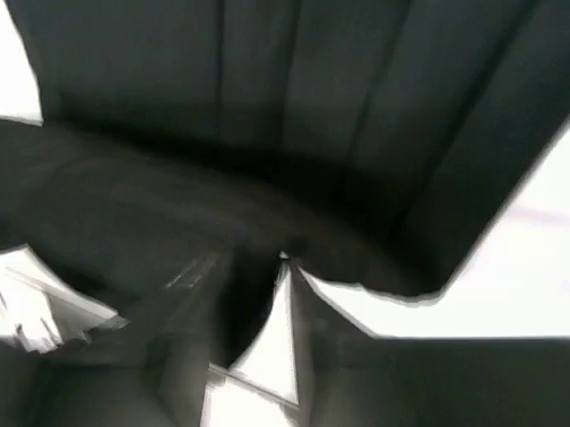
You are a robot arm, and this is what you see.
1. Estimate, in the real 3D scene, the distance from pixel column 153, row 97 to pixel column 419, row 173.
223 millimetres
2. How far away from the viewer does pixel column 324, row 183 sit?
318 millimetres
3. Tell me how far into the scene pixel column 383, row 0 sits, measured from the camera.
256 millimetres
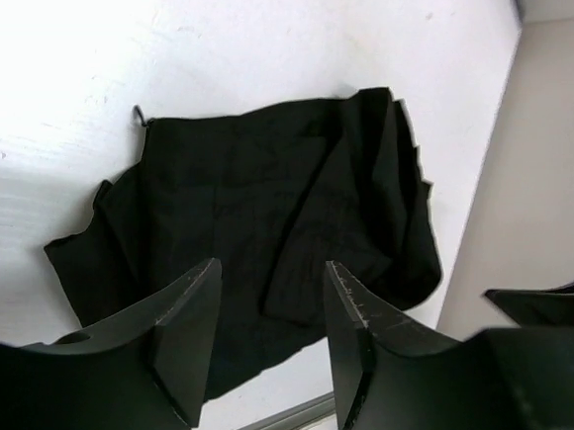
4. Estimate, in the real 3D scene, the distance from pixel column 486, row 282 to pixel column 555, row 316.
377 millimetres
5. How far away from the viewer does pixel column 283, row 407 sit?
418 millimetres
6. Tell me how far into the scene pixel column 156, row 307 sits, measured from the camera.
95 millimetres
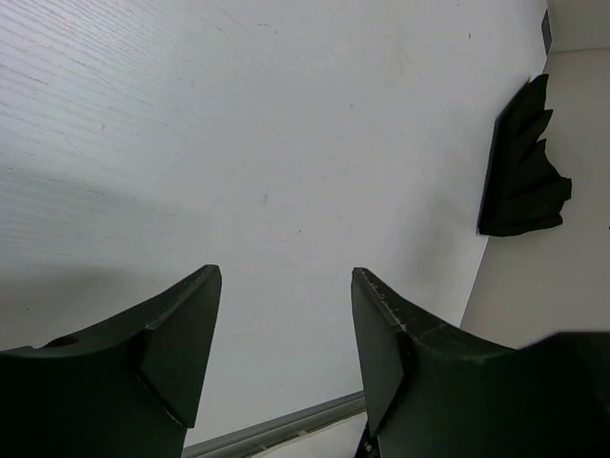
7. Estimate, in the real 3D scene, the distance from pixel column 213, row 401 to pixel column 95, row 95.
229 millimetres
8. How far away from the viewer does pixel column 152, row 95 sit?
198 millimetres
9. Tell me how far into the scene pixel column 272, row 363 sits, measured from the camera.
335 millimetres
